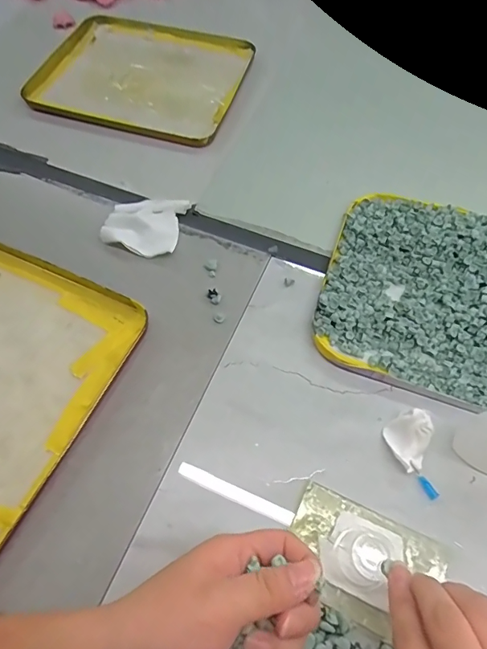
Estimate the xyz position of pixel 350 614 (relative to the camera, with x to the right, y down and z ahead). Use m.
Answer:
(0.070, 0.190, 0.292)

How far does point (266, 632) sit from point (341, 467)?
0.454 feet

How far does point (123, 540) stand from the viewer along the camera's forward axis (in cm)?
31.7

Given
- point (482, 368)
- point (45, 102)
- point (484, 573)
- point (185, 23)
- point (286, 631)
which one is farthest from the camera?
point (185, 23)

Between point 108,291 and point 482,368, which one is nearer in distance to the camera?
point 482,368

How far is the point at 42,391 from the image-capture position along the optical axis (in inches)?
14.48

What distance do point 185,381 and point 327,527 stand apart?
0.156m

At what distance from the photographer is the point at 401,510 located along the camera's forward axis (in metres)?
0.325

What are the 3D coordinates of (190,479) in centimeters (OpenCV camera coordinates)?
(-4.0, 11.8, 33.9)

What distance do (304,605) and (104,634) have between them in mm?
100

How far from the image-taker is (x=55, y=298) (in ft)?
1.358

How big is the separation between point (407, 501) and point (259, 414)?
0.127m

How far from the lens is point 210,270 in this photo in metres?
0.427

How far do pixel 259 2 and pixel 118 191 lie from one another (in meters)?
0.356

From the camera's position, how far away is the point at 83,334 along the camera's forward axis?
1.285 feet

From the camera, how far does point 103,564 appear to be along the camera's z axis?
31.0 cm

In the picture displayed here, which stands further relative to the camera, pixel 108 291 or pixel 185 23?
pixel 185 23

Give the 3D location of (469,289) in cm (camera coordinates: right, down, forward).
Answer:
(20.4, -3.2, 40.3)

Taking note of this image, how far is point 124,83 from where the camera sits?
0.560 m

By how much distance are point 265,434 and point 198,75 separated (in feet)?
1.476

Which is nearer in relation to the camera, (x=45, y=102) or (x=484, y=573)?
(x=484, y=573)

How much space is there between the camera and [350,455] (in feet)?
1.137

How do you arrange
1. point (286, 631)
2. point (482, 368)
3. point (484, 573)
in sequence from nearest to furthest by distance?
point (286, 631) < point (484, 573) < point (482, 368)
